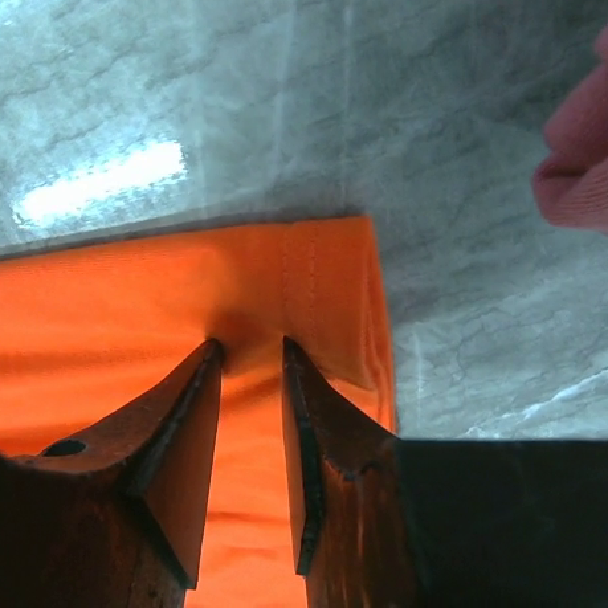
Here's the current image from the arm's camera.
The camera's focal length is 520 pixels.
In image terms, is the orange cloth at (7, 355) left of the end effector?
=> Yes
At what distance from the camera does the orange cloth at (7, 355) appear?
=> 0.155 metres
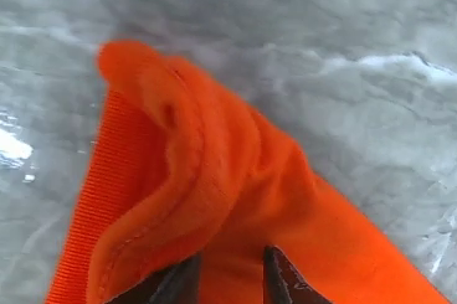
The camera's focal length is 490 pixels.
At what distance from the camera does the orange cloth at (191, 173) appear?
=> 0.122 metres
